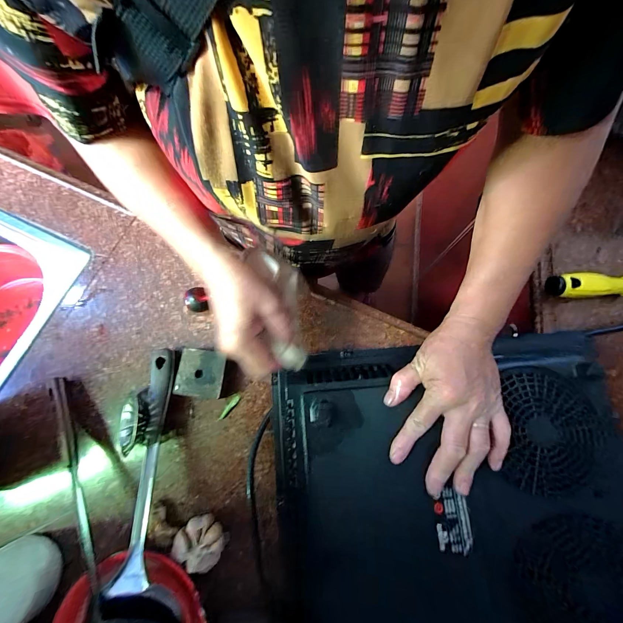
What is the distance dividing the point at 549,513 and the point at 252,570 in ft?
1.026

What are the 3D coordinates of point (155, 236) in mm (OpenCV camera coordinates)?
(-244, -118, 434)

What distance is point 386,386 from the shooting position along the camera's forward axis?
0.290 metres

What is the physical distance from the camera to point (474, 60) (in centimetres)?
15.6

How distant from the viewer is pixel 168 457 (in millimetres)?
358

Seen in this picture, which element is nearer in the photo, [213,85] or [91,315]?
[213,85]

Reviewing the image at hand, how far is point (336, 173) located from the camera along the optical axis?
0.215 meters

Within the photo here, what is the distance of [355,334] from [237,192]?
238 millimetres

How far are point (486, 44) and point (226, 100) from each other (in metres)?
0.149

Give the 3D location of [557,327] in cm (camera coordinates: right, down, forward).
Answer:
(34.1, 2.2, 38.5)

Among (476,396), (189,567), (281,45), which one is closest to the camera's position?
(281,45)

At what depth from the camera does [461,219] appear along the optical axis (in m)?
0.951

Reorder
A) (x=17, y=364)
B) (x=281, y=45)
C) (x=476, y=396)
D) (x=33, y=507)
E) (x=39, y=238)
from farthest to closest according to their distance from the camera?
(x=39, y=238)
(x=17, y=364)
(x=33, y=507)
(x=476, y=396)
(x=281, y=45)

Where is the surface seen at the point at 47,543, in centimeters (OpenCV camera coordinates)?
(-31.2, 27.4, 32.9)

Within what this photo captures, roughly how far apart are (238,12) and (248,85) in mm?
33

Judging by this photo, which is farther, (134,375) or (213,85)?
(134,375)

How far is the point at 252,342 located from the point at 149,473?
21.7cm

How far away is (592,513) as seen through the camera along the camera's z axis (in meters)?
0.262

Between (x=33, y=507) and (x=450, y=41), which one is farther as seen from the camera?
(x=33, y=507)

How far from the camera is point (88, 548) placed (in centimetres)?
28.9

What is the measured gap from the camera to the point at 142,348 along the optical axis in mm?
390

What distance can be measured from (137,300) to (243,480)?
291 mm

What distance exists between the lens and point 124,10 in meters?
0.142
